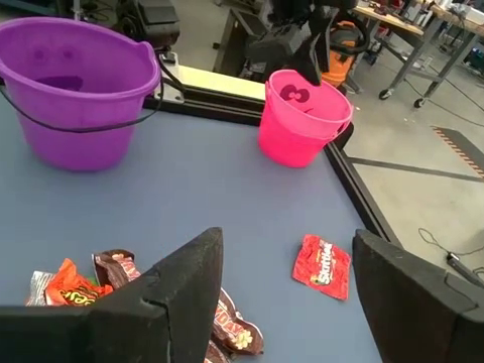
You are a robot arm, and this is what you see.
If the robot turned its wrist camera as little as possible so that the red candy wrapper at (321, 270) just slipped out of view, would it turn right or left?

left

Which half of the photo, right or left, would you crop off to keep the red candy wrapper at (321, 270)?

left

